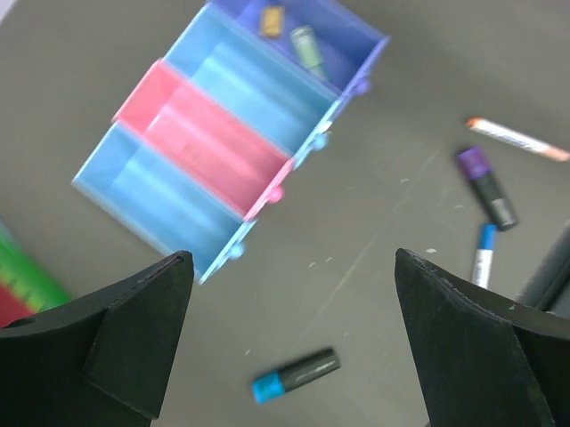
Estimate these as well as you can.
Depth comparison of the point at (418, 310) and the point at (314, 98): the farther is the point at (314, 98).
The point at (537, 296) appears at a camera distance of 42 cm.
The actual distance between the point at (537, 296) and the point at (314, 98) is close to 36 cm.
In camera coordinates, the point at (145, 232) has a depth of 39 cm.
Measured from the camera, the point at (489, 92) is 41 cm away.
The estimated depth of the point at (461, 27) from the camera is 41 cm.
